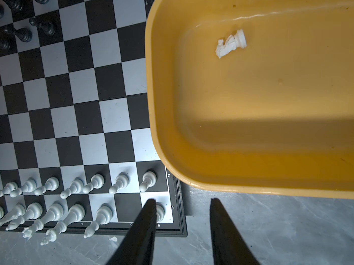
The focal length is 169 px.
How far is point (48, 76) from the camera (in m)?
0.212
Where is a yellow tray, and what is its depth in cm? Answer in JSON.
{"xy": [286, 191], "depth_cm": 12.4}
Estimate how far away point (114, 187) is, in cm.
18.4
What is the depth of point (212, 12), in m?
0.174
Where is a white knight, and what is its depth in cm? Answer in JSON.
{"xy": [230, 43], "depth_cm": 17.3}
